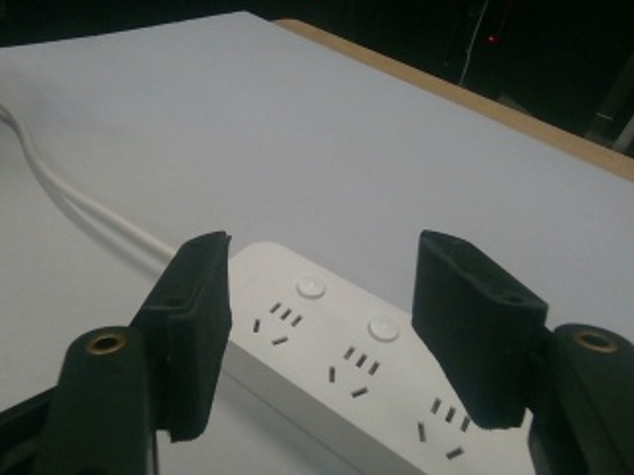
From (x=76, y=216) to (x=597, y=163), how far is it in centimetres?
47.8

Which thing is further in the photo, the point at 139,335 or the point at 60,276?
the point at 60,276

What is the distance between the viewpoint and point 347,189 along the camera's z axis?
0.350m

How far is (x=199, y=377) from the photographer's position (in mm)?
69

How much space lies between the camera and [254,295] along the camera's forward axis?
0.216 m

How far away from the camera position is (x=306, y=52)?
0.580m

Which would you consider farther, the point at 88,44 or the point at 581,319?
the point at 88,44

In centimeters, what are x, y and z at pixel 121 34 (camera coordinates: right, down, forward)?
(-26.4, -27.5, 55.7)

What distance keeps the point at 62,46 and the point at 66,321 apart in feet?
1.433

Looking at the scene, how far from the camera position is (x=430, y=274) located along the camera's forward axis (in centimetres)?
9.6

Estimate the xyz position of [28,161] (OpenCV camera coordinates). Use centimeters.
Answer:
(-23.0, -6.1, 32.2)

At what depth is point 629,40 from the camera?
4.275 ft

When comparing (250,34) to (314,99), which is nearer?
(314,99)

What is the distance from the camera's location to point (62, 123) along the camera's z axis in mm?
370

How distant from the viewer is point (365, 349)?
0.661 ft

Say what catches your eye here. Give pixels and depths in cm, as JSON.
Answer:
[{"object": "strip", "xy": [333, 347], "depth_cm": 20.0}]

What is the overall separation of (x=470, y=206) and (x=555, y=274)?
0.259 ft

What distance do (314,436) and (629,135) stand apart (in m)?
1.569
